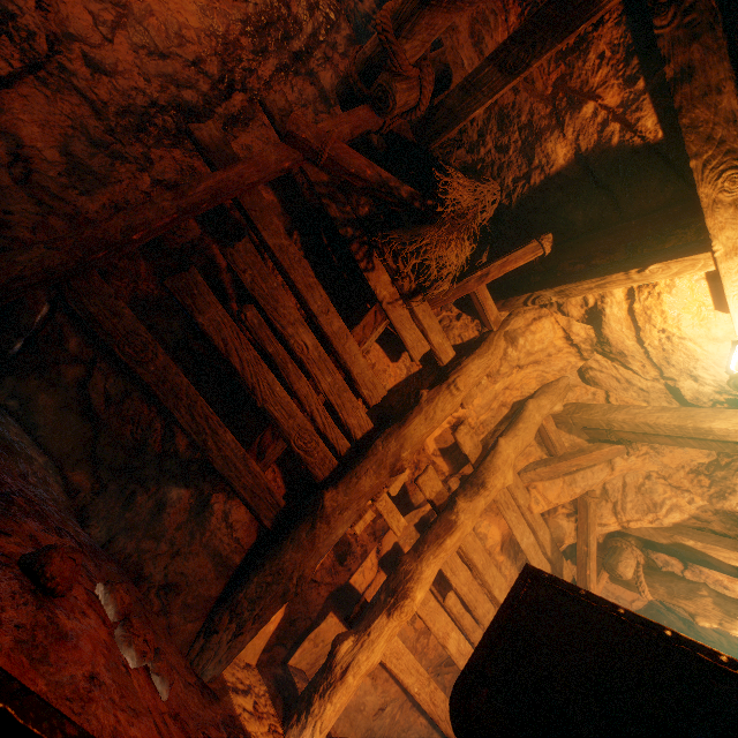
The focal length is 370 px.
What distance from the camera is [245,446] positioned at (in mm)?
3092

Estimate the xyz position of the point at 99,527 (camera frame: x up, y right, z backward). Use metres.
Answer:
(-1.09, -1.85, -2.53)

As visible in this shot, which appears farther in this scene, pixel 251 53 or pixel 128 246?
pixel 251 53

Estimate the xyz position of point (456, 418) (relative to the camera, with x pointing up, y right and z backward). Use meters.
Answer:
(-0.57, 1.01, -4.30)

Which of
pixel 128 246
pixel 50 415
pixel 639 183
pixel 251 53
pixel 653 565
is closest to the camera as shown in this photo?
pixel 128 246

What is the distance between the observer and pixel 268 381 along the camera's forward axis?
9.77ft

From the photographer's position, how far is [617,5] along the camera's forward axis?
101 inches

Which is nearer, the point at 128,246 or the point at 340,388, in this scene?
the point at 128,246

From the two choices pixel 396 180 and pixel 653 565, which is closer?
pixel 396 180

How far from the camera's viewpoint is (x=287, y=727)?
280 cm

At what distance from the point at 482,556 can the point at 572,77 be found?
469cm

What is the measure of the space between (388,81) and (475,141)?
1189 millimetres

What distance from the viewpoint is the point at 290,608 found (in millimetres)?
3475

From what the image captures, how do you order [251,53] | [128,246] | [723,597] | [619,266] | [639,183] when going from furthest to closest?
[723,597] > [251,53] > [619,266] > [639,183] > [128,246]

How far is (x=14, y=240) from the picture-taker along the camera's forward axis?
249 cm

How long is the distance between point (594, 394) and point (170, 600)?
478cm

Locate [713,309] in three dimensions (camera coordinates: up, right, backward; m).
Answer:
(0.50, 2.91, -3.12)

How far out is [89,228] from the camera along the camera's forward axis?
2252 millimetres

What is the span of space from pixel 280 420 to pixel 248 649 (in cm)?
198

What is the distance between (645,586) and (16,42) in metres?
8.18

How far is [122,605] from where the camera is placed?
5.71ft

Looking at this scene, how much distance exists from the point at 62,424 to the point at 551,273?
4.62m

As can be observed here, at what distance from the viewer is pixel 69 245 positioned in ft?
7.18
